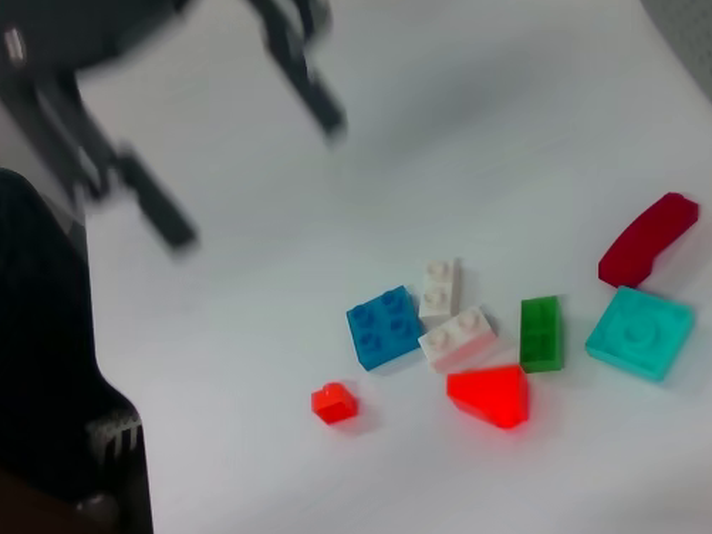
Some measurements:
the depth at the point at (400,46)?
Options: 52.1 cm | 28.2 cm | 96.2 cm | 177.4 cm
Answer: 52.1 cm
the depth at the blocks located at (489,392)?
Options: 73.9 cm | 23.8 cm | 50.7 cm | 34.7 cm
Answer: 34.7 cm
the depth at the point at (398,246)?
Options: 43.5 cm | 86.0 cm | 170.0 cm
Answer: 43.5 cm
the depth at the point at (444,175)?
Options: 44.7 cm | 190.6 cm | 92.3 cm
Answer: 44.7 cm
the depth at the point at (500,404)?
Options: 17.1 cm | 69.0 cm | 34.3 cm | 8.5 cm
Answer: 34.3 cm
the depth at the point at (169,431)?
Options: 43.6 cm | 20.4 cm | 199.3 cm | 93.2 cm
Answer: 43.6 cm
In three-dimensional space, how far apart are the blocks located at (489,392) and the point at (223,324)?
Options: 16.9 cm | 35.6 cm
Answer: 16.9 cm
Let me know the depth of the point at (223,324).
Options: 24.7 cm | 46.0 cm | 85.8 cm
Answer: 46.0 cm
